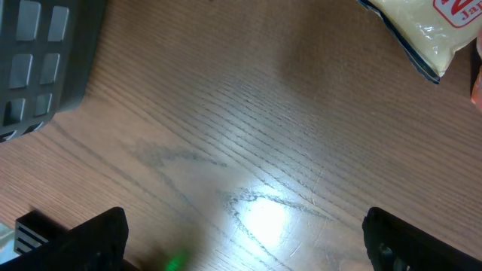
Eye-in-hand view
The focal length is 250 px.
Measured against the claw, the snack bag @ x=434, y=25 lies right.
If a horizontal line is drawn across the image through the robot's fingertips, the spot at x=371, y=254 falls below it.
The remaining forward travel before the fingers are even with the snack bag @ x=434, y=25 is 72 millimetres.
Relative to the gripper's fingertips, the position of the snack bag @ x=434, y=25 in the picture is higher.
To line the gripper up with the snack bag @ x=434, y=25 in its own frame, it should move 104 millimetres to the right and 68 millimetres up.
